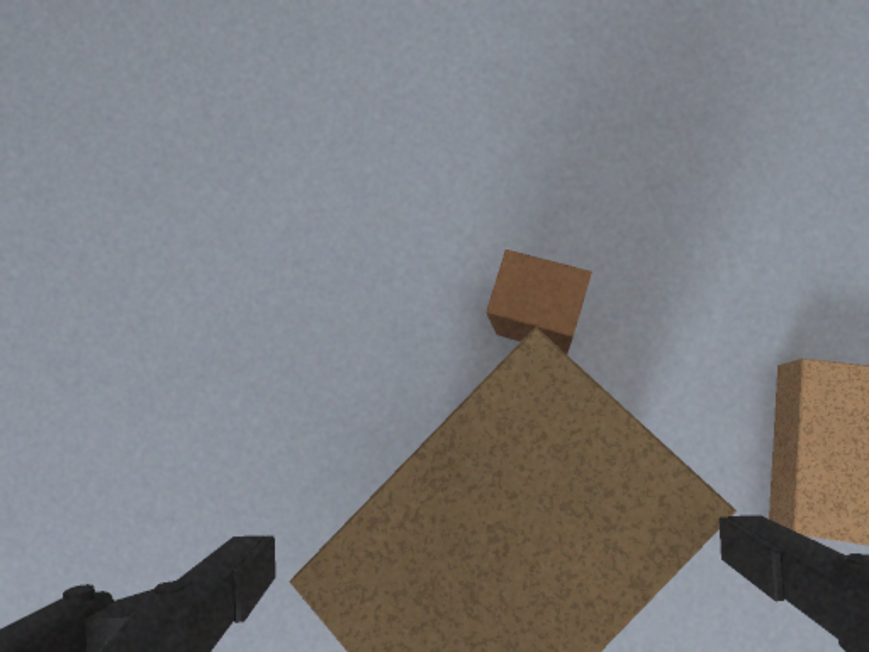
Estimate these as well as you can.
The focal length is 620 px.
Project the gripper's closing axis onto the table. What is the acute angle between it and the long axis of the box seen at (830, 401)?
80°.
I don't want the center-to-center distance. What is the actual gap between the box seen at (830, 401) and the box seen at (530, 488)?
3.1 inches.
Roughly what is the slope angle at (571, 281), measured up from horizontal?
0°.
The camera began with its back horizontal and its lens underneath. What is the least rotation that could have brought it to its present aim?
14°.
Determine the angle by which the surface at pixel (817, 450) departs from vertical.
90°.
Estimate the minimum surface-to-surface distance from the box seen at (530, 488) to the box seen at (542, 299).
0.9 inches.
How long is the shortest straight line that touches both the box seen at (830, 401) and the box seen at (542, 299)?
4.5 inches.
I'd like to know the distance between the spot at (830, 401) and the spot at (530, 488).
9.3 inches.
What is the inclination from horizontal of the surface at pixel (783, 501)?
90°.
